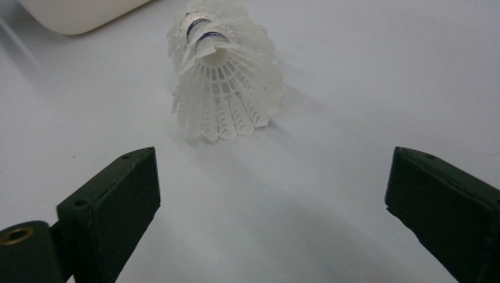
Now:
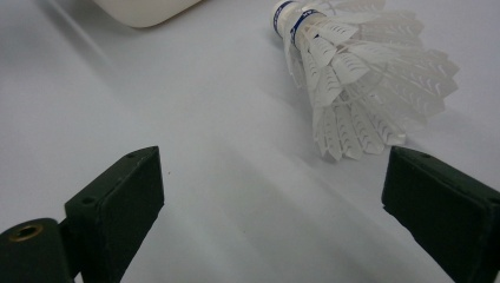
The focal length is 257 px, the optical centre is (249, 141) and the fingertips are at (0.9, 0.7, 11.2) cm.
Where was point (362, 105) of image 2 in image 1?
[239, 96]
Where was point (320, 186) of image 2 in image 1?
[195, 163]
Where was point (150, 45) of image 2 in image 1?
[79, 50]
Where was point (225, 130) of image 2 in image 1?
[129, 120]
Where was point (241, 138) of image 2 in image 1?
[140, 127]
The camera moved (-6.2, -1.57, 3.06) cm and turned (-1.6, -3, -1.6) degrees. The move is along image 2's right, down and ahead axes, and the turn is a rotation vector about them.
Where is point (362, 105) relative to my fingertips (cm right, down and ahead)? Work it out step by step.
In image 1: (239, 96)
Lens distortion: small
With the camera's turn undone = (239, 96) rotated by (1.6, 3, 1.6) degrees = (254, 89)
Shift in x = 254 - 362 = -108 px
Pixels from centre = 254 - 249 = 5 px
Depth = (focal length * move right - pixels from centre * move ahead) / shift = (257 * (-6.2) - 5 * 3.06) / (-108) = (-1593.4 - 15.3) / (-108) = -1608.7 / (-108) = 14.9 cm
Right of the camera = (x - centre x) * depth / focal length = (362 - 249) * 14.9 / 257 = 6.6 cm
Down from the camera = (y - centre y) * depth / focal length = (105 - 141) * 14.9 / 257 = -2.1 cm
From the fingertips = (right, down, depth) - fingertips = (6.6, -2.1, 14.9) - (0.9, 0.7, 11.2) = (5.7, -2.8, 3.7) cm
If I closed now, would that point be between the fingertips? no
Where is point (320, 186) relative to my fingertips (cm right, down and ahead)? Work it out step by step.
In image 1: (195, 163)
Lens distortion: small
With the camera's turn undone = (195, 163) rotated by (1.6, 3, 1.6) degrees = (209, 154)
Shift in x = 209 - 320 = -111 px
Pixels from centre = 209 - 249 = -40 px
Depth = (focal length * move right - pixels from centre * move ahead) / shift = (257 * (-6.2) - (-40) * 3.06) / (-111) = (-1593.4 - (-122.4)) / (-111) = -1471 / (-111) = 13.3 cm
Right of the camera = (x - centre x) * depth / focal length = (320 - 249) * 13.3 / 257 = 3.7 cm
Down from the camera = (y - centre y) * depth / focal length = (186 - 141) * 13.3 / 257 = 2.3 cm
From the fingertips = (right, down, depth) - fingertips = (3.7, 2.3, 13.3) - (0.9, 0.7, 11.2) = (2.8, 1.6, 2.1) cm
If I closed now, would that point be between the fingertips? no
